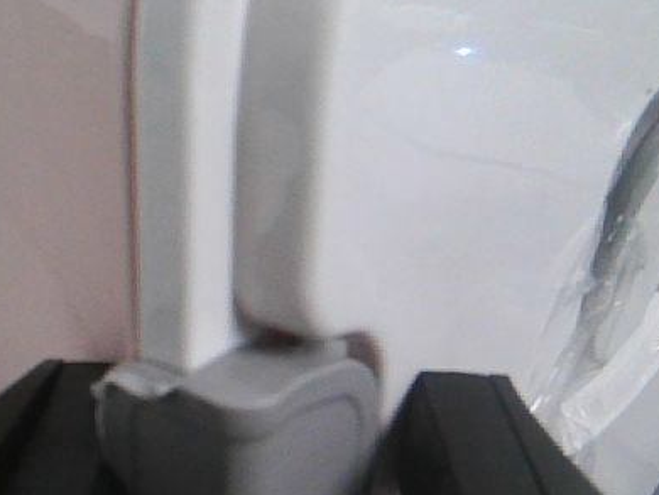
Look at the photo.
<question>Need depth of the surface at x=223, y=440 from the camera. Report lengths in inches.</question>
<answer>3.4 inches.</answer>
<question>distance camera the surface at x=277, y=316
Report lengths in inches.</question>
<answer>4.0 inches.</answer>
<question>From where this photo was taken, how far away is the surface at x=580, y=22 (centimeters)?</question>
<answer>15.0 centimeters.</answer>
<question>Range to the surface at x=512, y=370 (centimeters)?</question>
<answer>17.0 centimeters.</answer>
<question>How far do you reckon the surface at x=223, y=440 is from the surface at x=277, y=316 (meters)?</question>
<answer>0.020 meters.</answer>
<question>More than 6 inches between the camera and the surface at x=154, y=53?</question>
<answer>No.</answer>
